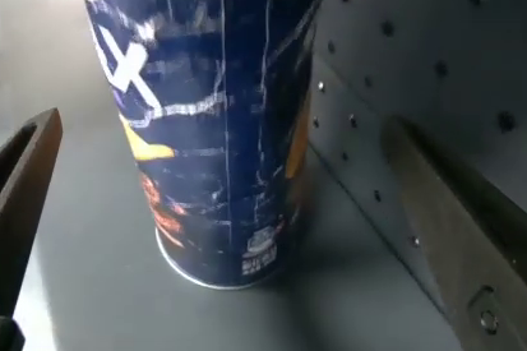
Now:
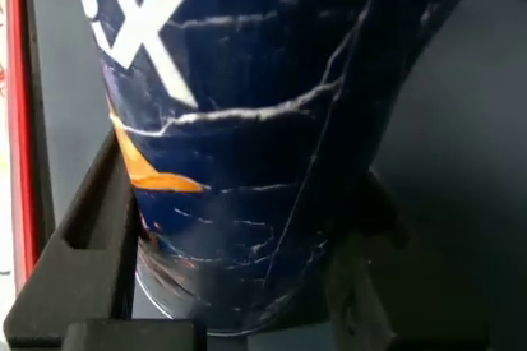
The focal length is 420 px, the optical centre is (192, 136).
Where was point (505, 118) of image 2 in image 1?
hidden
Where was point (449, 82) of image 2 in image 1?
hidden
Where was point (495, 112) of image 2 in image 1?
hidden
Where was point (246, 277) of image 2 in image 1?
on the gripper
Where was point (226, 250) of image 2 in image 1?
on the gripper
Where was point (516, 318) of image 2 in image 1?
out of view
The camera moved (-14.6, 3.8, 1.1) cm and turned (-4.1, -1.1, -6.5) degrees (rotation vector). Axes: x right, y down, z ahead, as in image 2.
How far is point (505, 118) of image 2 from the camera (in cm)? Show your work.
Same point in image 1: hidden, so can't triangulate
Estimated depth ≈ 20.4 cm
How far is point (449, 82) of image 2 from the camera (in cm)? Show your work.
Same point in image 1: hidden, so can't triangulate
Estimated depth ≈ 22.0 cm
